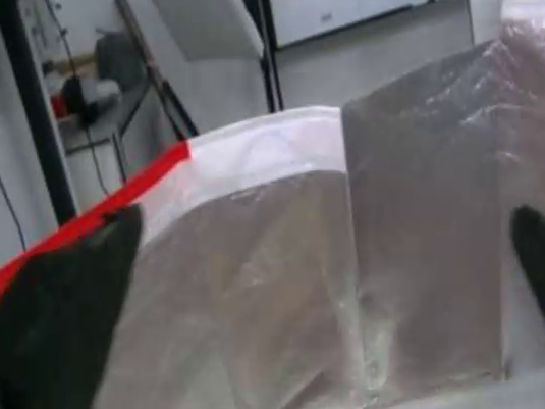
Is pixel (198, 21) less than 0.8 meters out from the lens? Write 1 for yes and 0 for no. 0
Is pixel (133, 31) less than 2 meters out from the lens? Write 1 for yes and 0 for no. 0
Is pixel (98, 0) less than 6 meters out from the lens? Write 1 for yes and 0 for no. 1
